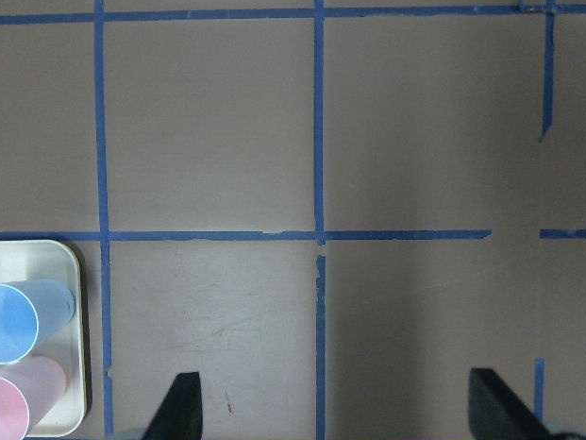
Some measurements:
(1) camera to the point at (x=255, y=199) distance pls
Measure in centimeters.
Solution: 48.1 centimeters.
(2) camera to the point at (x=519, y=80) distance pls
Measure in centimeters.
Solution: 46.1 centimeters.
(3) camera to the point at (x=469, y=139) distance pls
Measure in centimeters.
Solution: 46.7 centimeters.
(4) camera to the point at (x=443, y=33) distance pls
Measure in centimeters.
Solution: 46.2 centimeters.
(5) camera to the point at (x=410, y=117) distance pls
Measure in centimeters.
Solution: 46.9 centimeters.
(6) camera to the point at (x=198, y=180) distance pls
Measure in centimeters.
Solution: 48.3 centimeters.
